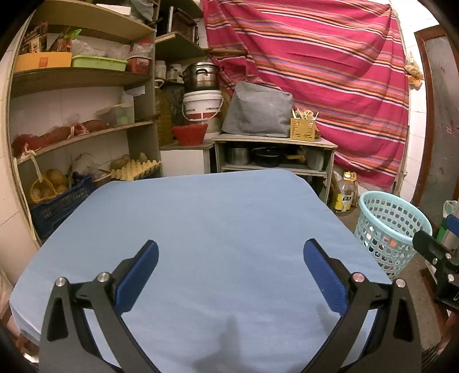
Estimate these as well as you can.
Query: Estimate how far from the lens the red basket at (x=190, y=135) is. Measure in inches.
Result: 40.2 inches
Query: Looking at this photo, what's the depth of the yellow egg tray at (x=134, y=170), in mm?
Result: 902 millimeters
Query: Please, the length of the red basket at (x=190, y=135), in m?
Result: 0.185 meters
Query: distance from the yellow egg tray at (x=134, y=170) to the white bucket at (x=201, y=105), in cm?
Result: 63.7 centimeters
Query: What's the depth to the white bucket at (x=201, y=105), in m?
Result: 1.139 meters
